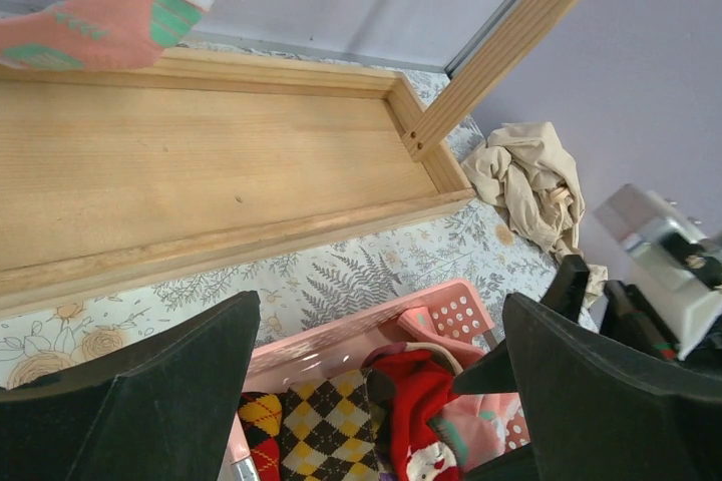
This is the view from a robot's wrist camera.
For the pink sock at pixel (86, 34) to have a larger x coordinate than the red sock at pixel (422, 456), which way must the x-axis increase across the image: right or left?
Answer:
left
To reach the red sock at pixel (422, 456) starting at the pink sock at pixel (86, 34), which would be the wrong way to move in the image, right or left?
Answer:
left
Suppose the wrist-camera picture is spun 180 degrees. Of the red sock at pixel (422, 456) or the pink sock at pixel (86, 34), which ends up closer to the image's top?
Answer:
the red sock
